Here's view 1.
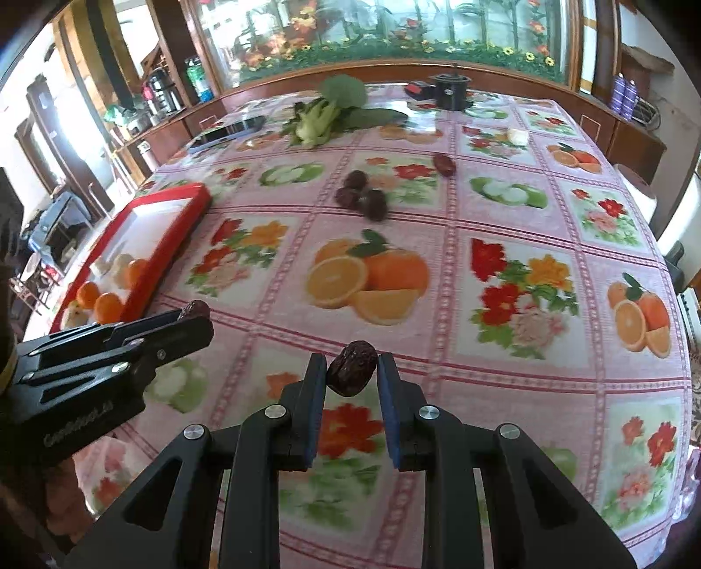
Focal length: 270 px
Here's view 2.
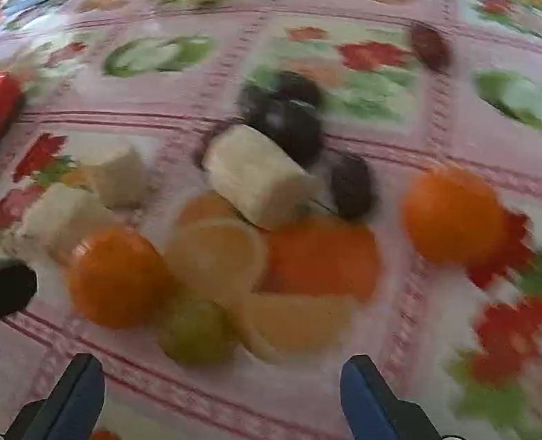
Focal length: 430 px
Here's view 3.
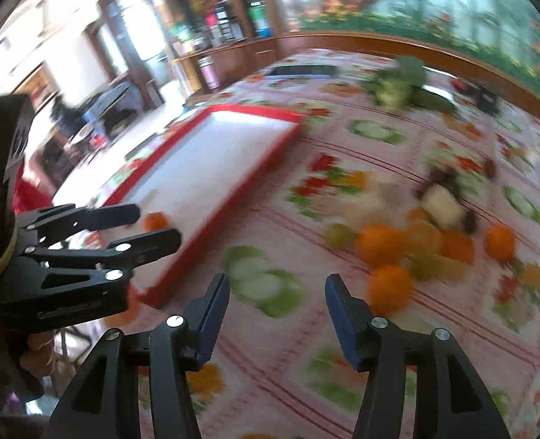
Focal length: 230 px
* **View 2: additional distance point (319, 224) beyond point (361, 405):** 7 cm
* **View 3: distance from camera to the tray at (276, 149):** 25 cm
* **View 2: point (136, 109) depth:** 23 cm
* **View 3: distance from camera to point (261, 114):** 32 cm
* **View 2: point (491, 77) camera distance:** 20 cm
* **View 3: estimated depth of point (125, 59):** 226 cm
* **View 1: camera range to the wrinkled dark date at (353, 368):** 11 cm
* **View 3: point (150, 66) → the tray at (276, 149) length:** 467 cm
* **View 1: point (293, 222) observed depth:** 23 cm
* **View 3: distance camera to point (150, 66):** 311 cm
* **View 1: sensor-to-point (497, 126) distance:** 31 cm
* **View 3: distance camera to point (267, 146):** 29 cm
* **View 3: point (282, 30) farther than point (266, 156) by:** 83 cm
